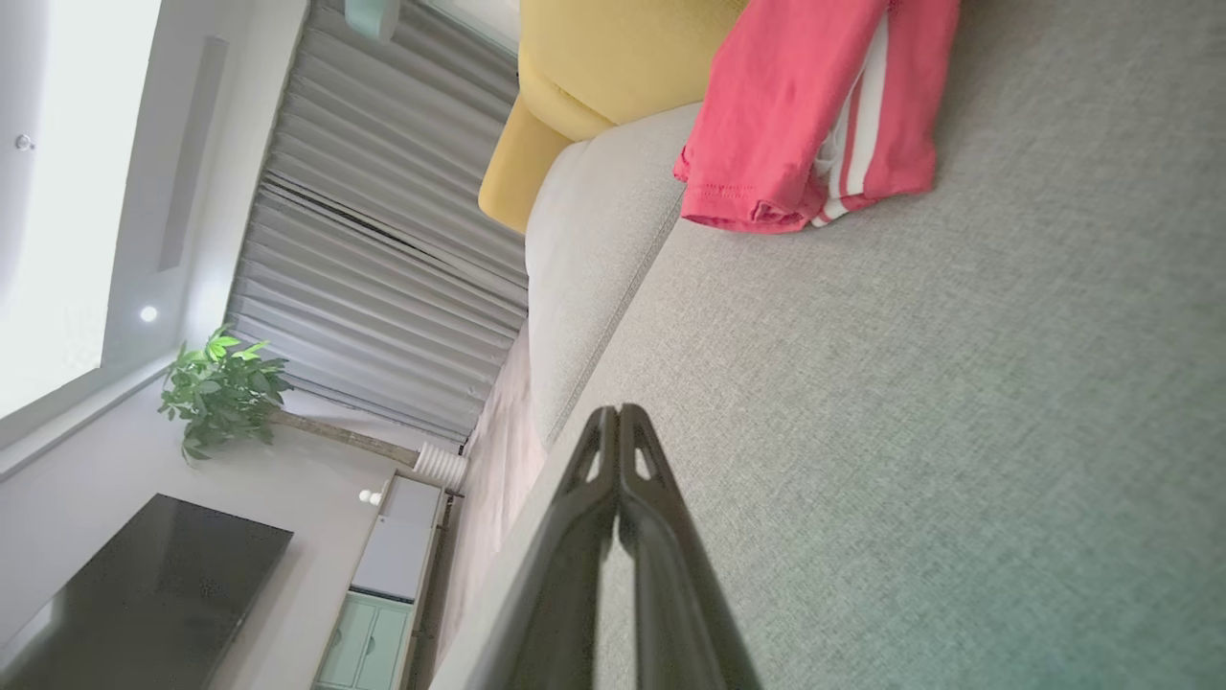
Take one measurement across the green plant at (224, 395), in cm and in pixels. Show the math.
Real size ≈ 67.9 cm
Endpoints: (209, 337), (236, 440)
Size in pixels = √((236 − 209)² + (440 − 337)²) = 106 px
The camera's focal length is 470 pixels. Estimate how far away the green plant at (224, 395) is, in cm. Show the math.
Distance = focal length × real size / size in pixels = 470 × 67.9 / 106 = 301.1 cm
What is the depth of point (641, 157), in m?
0.694
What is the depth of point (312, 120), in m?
3.046
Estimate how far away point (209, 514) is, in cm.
245.1
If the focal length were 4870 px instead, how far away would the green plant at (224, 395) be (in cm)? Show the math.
Distance = focal length × real size / size in pixels = 4870 × 67.9 / 106 = 3119.6 cm
